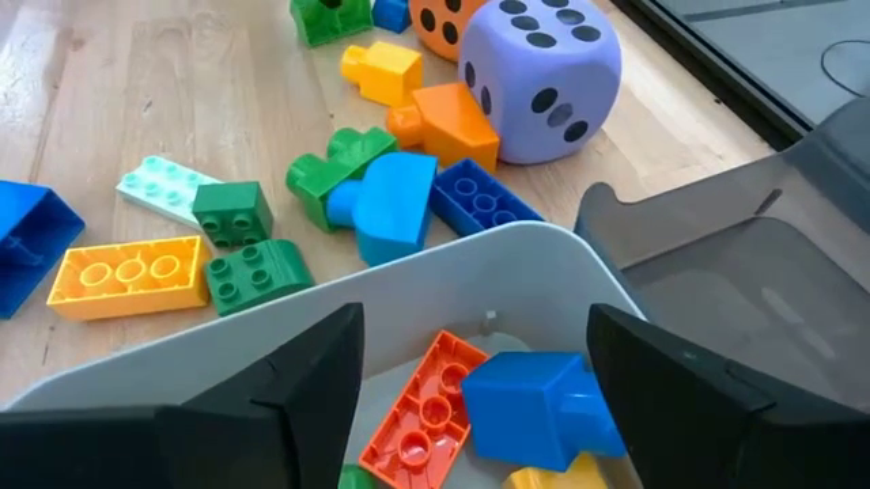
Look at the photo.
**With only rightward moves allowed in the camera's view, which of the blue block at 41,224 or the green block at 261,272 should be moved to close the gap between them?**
the blue block

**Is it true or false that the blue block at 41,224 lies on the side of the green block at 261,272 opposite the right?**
true

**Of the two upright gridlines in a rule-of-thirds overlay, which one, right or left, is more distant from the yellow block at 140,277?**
right

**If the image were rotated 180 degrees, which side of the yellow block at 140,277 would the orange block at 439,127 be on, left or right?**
left

